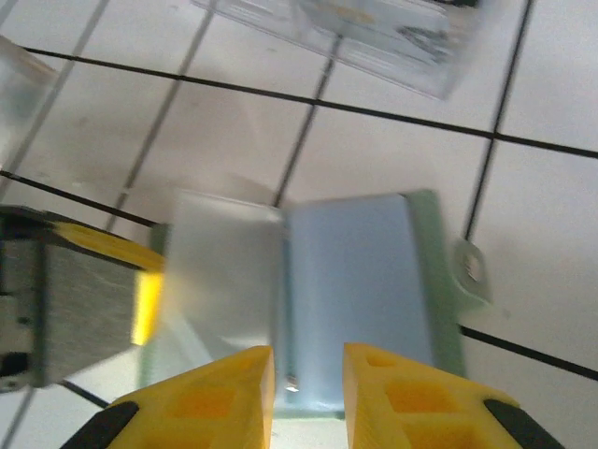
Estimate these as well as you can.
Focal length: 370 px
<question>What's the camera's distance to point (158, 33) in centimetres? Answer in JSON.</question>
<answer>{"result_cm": 26.6}</answer>
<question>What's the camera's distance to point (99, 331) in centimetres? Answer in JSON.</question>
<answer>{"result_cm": 14.8}</answer>
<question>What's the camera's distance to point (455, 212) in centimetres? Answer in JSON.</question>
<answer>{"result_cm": 18.3}</answer>
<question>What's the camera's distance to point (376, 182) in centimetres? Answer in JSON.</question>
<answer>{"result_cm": 19.7}</answer>
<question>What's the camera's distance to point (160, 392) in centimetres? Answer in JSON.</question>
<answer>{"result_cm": 6.8}</answer>
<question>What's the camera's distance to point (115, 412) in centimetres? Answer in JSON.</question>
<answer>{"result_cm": 6.2}</answer>
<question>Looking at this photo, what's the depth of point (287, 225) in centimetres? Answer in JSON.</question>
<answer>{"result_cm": 19.1}</answer>
